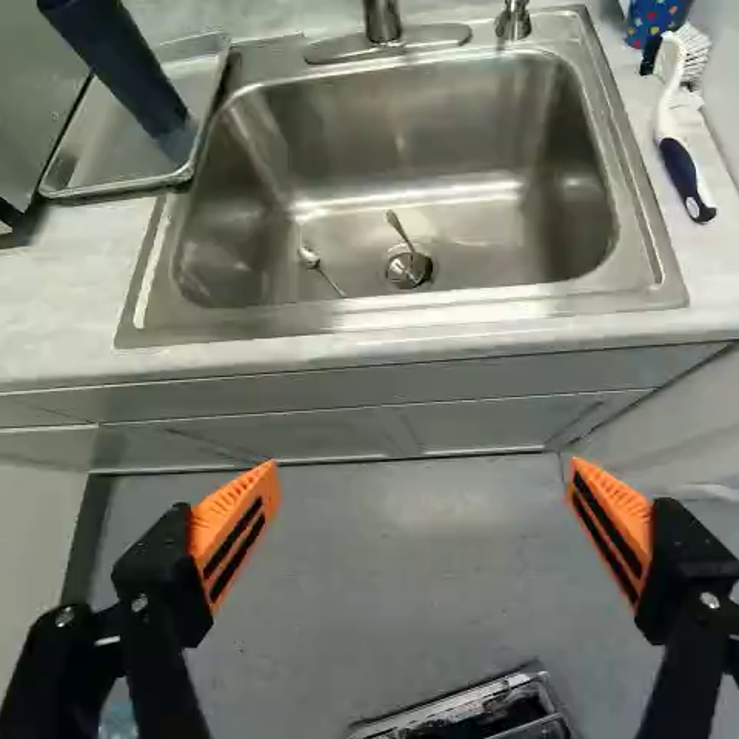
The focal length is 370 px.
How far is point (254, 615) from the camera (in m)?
1.066
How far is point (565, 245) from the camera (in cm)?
55.1
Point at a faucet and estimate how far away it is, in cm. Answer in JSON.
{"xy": [514, 23], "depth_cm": 51.2}
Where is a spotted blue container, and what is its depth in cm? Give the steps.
Location: (661, 22)
Edges: (628, 24), (681, 24)
Size in pixels = 681 - 628 = 53 px
Actual size ~ 6.5 cm
Depth = focal length * actual size / size in pixels = 370 * 6.5 / 53 = 45.4 cm
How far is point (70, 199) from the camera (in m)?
0.486
